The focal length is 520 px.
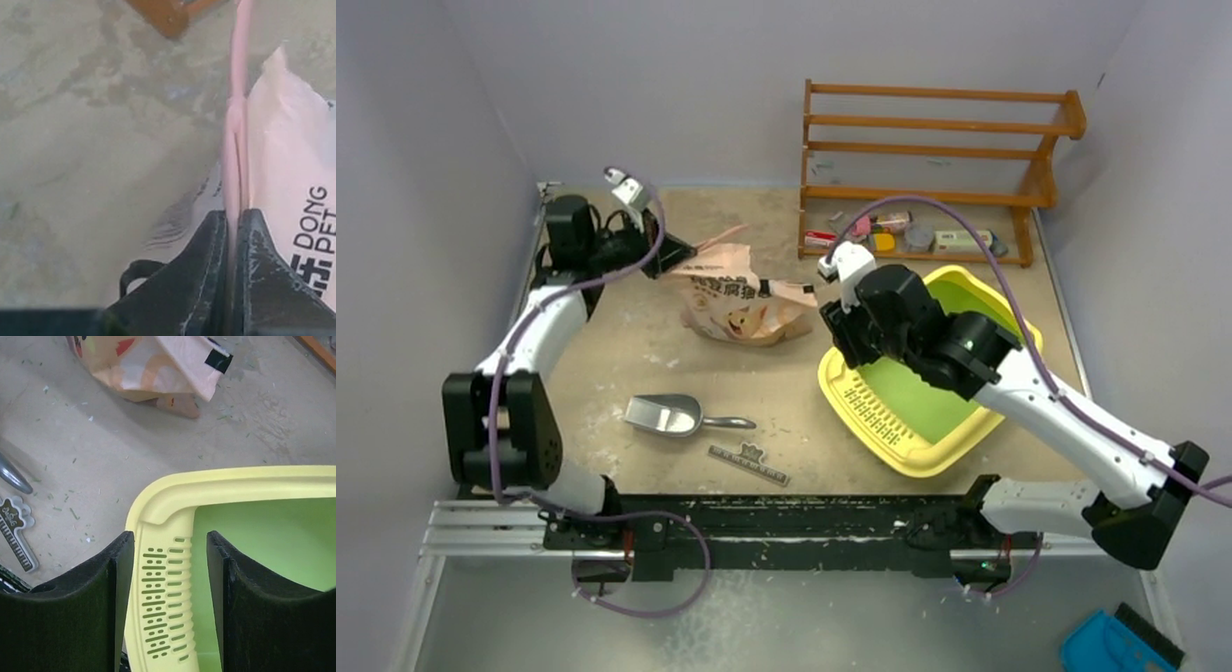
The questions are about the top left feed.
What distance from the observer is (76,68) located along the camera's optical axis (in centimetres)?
41.6

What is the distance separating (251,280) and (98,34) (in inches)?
14.45

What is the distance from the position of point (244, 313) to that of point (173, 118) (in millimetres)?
332

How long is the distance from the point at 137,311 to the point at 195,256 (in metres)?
0.030

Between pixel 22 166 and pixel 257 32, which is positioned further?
pixel 257 32

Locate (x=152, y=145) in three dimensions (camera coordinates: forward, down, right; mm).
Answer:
(398, -17, -10)

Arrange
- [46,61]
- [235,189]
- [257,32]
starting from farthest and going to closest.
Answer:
[257,32]
[46,61]
[235,189]

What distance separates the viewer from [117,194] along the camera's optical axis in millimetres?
379

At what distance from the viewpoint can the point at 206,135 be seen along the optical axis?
16.04 inches

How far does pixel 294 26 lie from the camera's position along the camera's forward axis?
18.43 inches

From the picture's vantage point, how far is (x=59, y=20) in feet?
1.421

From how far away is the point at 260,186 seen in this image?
0.528ft

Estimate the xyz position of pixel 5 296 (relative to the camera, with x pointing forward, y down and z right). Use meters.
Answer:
(0.343, 0.077, -0.096)

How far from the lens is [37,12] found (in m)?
0.433

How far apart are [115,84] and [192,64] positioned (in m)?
0.066

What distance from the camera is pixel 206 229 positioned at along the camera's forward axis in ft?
0.433

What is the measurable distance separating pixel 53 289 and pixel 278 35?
28.2cm

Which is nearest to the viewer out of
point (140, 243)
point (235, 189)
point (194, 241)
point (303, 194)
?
point (194, 241)

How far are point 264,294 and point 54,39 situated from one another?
37.2 centimetres

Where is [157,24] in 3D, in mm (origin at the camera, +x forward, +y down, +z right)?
(436, -119, -8)

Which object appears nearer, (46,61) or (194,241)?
(194,241)

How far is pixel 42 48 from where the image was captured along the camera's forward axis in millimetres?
420

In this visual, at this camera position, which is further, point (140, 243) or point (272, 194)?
point (140, 243)
